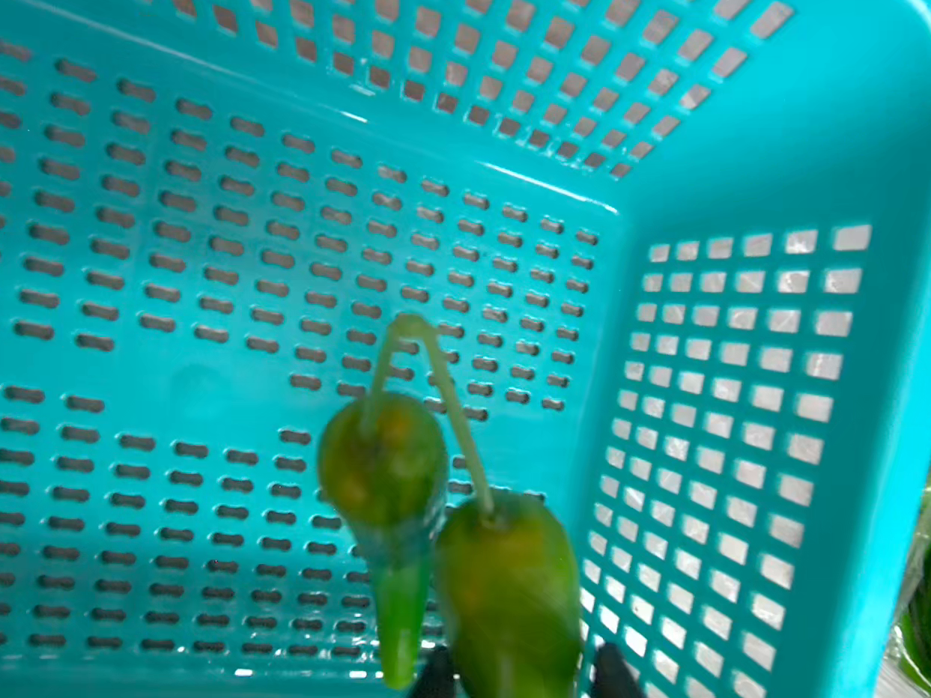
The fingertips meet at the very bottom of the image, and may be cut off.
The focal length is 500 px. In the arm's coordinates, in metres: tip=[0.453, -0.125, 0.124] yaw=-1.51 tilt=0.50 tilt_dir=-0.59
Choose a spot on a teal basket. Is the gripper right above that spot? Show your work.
Teal basket: pixel (171, 158)
Going straight down, the gripper lands at: (529, 671)
Gap right in the image ≈ -0.083 m
Gap up in the image ≈ 0.111 m
Image right, in the arm's axes = (cos(yaw), sin(yaw)) = (cos(-1.51), sin(-1.51)) = (0.061, -0.998)
Image up, in the arm's axes = (-sin(yaw), cos(yaw)) = (0.998, 0.061)
Move = gap right · image right + gap up · image up = -0.083 · (0.061, -0.998) + 0.111 · (0.998, 0.061) = (0.106, 0.090) m
New position = tip + move = (0.453, -0.125) + (0.106, 0.090) = (0.559, -0.035) m
Distance to move = √(0.106² + 0.090²) = 0.139 m
Lined up (within 0.02 m)? 0.139 ≥ 0.02, so no
